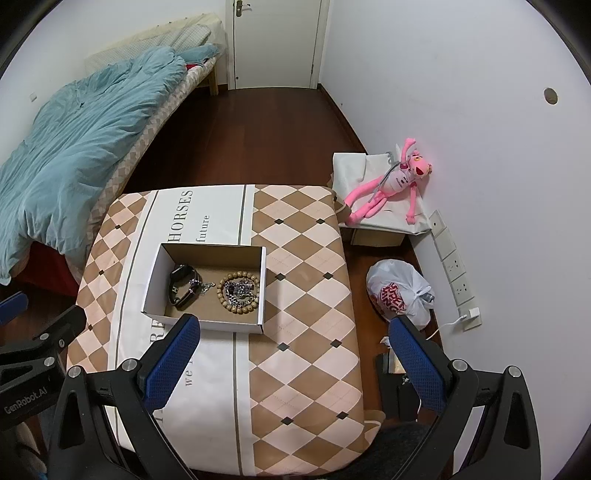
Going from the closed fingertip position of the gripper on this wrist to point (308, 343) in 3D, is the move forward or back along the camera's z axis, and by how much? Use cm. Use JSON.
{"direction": "forward", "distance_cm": 20.7}

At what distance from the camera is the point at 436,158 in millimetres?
671

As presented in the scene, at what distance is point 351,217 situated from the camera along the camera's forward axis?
0.767 meters

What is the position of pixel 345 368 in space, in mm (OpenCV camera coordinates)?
(81, 183, 317)

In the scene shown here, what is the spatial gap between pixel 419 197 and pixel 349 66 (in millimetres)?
1198

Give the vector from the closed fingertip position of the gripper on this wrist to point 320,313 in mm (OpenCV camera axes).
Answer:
(42, 66, 234)

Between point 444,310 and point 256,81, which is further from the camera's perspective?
point 256,81

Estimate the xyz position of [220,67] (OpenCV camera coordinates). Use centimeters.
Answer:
(-73.0, -182.3, 162.5)

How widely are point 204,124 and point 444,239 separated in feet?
5.640

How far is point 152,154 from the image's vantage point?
1243 mm

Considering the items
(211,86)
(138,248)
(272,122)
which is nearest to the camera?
(138,248)

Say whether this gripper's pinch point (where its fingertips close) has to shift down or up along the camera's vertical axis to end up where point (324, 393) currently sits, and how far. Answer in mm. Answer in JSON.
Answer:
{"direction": "down", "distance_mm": 179}

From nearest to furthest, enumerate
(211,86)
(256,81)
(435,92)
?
1. (435,92)
2. (211,86)
3. (256,81)

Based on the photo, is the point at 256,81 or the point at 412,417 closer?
the point at 412,417

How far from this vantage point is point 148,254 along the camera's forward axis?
39.0 centimetres

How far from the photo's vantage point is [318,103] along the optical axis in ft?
5.839

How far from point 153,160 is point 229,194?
1.161 metres

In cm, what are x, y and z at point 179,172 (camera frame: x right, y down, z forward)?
(-66.9, -46.1, 115.9)

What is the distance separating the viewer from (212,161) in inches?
48.05

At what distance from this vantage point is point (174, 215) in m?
0.445

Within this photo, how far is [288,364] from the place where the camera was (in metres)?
0.318

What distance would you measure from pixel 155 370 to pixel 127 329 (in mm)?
361

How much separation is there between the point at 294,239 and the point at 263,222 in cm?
7.3

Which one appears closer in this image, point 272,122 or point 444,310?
point 444,310

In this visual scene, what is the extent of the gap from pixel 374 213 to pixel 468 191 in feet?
1.219

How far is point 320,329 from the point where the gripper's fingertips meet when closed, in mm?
241

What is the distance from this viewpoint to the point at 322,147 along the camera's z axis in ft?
4.498
